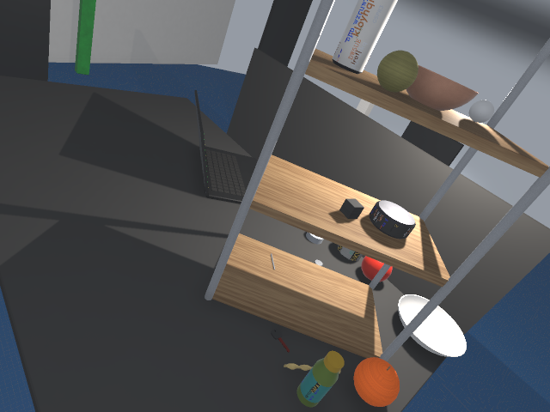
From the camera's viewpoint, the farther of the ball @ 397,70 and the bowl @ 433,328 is the bowl.
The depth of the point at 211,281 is 26 in.
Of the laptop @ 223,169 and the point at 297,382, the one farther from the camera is the laptop @ 223,169.
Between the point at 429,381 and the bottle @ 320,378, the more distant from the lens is the point at 429,381.
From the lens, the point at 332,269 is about 37 in away.
